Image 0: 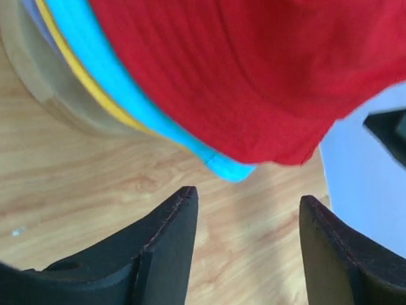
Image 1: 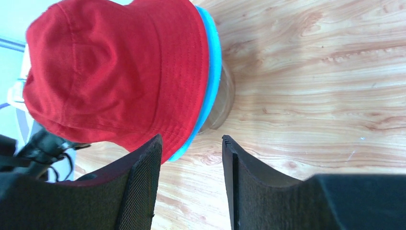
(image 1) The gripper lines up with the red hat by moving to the left.
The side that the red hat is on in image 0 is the right.
